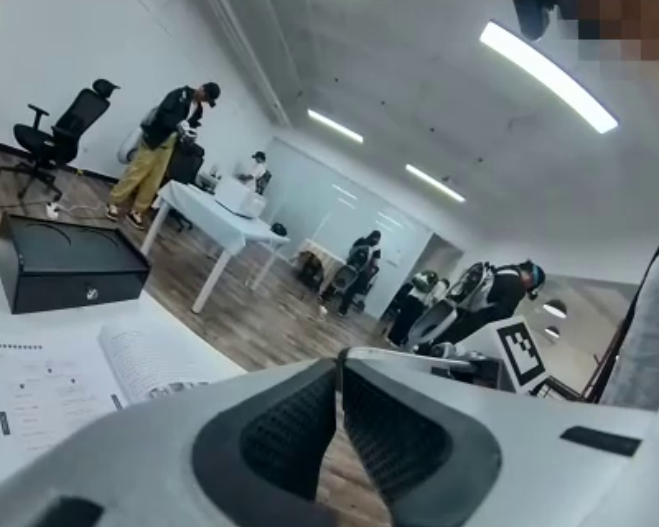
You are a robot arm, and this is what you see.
### Estimate the camera's range to the point at x=485, y=241. I need it in metres. Answer in a sentence.
It's about 4.86 m away.

### Compute the norm of the vector from the point at x=142, y=41 to the point at x=485, y=241. I need it in metres. Tell me briefly.
About 6.77 m.

### Check whether the distance from the camera to the point at x=145, y=93 is below 6 m.
yes

